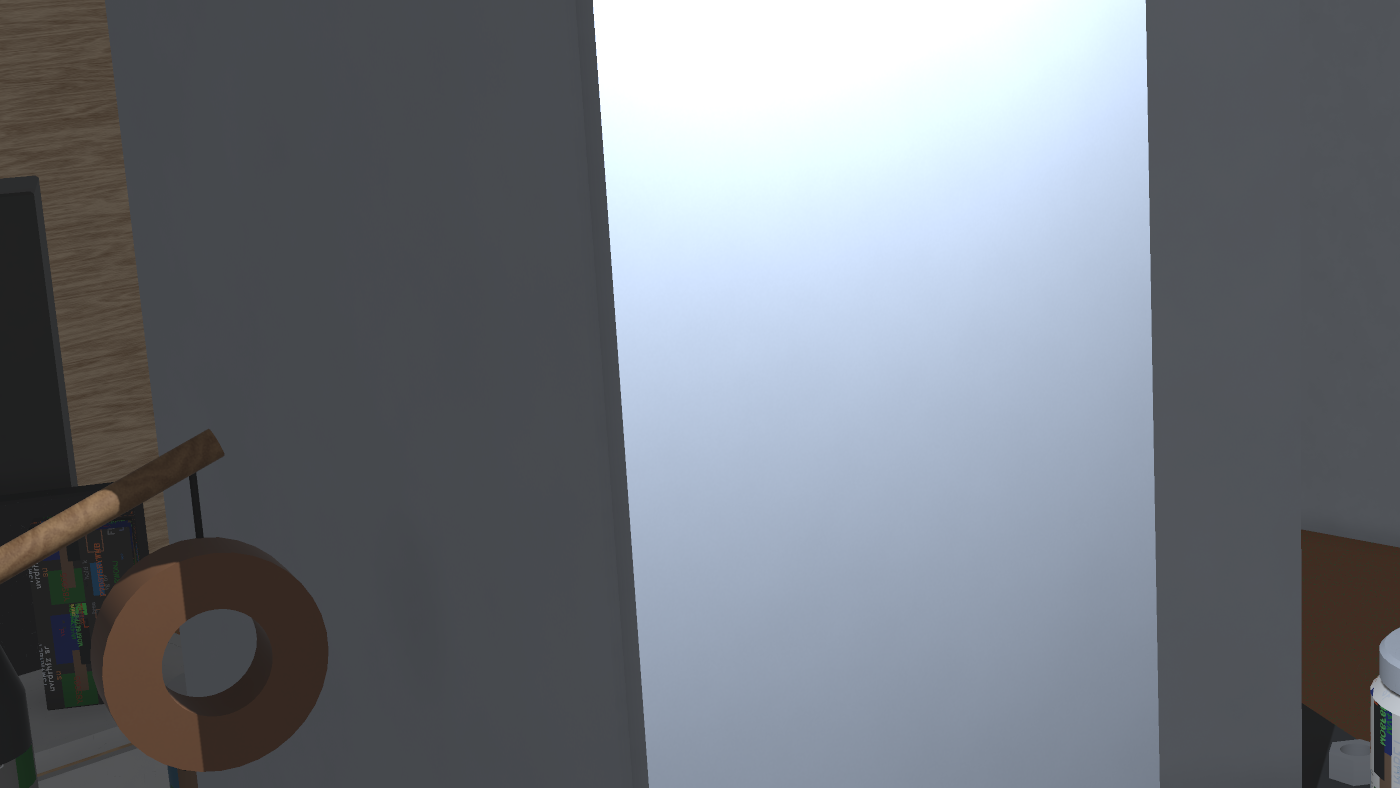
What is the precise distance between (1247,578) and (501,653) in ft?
1.721

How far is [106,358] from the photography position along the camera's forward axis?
12.763ft

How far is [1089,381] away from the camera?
2.147 feet

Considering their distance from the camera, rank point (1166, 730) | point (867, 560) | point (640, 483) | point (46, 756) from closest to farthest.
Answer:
point (640, 483)
point (867, 560)
point (1166, 730)
point (46, 756)

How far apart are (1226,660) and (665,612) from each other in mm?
554

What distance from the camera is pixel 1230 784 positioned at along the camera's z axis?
108.4cm

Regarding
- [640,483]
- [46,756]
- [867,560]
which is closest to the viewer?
[640,483]

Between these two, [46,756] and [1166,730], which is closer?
[1166,730]

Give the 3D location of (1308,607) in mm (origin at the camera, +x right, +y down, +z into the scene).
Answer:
(990, 348, 3684)

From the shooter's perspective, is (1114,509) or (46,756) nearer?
(1114,509)

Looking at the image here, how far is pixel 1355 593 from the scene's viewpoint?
3.738 meters

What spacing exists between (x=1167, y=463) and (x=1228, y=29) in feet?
0.651

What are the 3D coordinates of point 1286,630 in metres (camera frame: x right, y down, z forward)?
(0.278, 0.112, 1.075)

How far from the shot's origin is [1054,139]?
0.633 meters

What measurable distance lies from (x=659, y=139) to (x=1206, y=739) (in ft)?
2.020

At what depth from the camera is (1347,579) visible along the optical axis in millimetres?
3811

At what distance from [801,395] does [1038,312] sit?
8.4cm

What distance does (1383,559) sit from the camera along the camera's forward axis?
12.809ft

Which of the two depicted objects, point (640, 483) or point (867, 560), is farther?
point (867, 560)

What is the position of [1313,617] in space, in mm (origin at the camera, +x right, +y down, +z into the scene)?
(985, 359, 3635)

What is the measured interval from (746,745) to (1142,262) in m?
0.184

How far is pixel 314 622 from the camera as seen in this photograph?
660 millimetres

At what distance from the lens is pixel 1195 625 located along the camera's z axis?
3.486 feet
